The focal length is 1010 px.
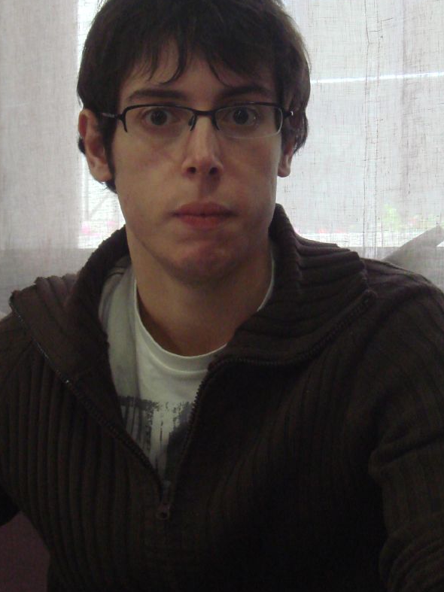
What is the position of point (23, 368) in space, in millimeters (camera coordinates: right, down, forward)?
(-241, 87, 1231)

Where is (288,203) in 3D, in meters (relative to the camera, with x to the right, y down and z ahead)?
(0.10, -0.14, 1.48)

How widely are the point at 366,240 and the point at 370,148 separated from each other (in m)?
0.13

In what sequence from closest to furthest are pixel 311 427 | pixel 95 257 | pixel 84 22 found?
pixel 311 427 < pixel 95 257 < pixel 84 22

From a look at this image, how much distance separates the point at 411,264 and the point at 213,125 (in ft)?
1.35

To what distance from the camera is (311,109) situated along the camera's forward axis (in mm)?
1440

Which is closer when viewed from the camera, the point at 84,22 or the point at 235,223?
the point at 235,223

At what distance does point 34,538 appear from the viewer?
74.8 inches

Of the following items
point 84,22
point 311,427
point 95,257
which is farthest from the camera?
point 84,22

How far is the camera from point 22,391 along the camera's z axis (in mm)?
1214

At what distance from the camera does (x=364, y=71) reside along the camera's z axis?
141cm

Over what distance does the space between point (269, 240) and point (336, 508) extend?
34cm

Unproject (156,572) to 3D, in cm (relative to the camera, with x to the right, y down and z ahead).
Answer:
(-7, 29, 108)

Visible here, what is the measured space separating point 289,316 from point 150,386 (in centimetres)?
20

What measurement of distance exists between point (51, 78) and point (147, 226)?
2.26 feet

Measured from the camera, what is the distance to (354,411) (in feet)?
3.37

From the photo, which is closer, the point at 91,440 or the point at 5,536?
the point at 91,440

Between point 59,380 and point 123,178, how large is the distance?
25 centimetres

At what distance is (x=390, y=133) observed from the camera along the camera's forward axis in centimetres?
139

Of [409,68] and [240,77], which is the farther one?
[409,68]

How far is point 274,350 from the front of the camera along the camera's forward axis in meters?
1.07

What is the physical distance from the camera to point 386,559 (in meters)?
0.93

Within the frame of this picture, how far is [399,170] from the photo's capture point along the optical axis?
54.7 inches
